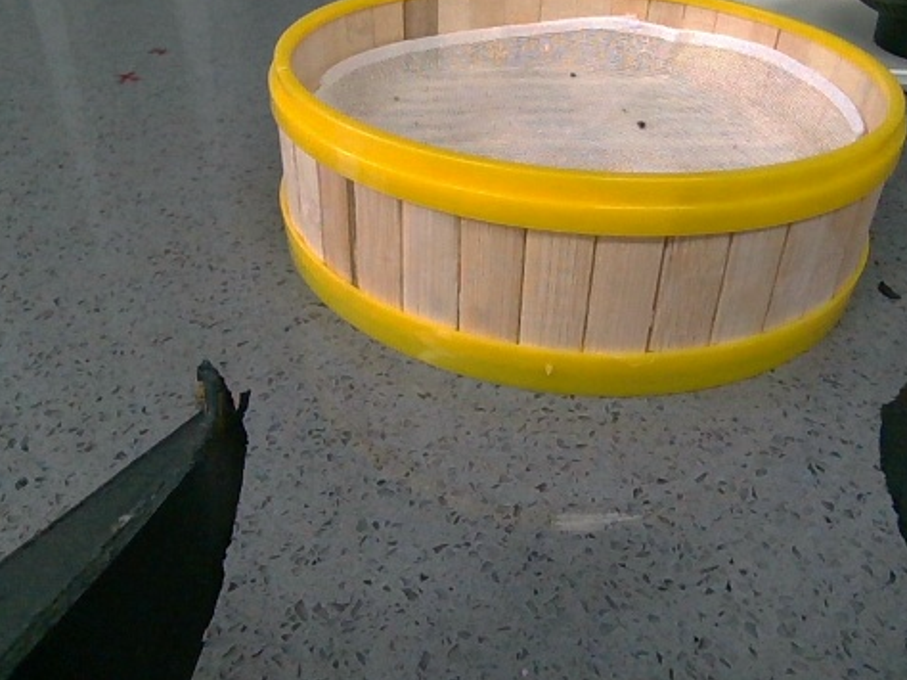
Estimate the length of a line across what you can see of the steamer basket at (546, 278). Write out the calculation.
Actual size ≈ 17.6 cm
Edge pixels: (284, 163), (874, 209)
Size in the image = sqrt((874 - 284)^2 + (209 - 163)^2) = 592 px
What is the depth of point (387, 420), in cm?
20.3
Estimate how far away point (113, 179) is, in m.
0.31
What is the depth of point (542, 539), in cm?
17.2
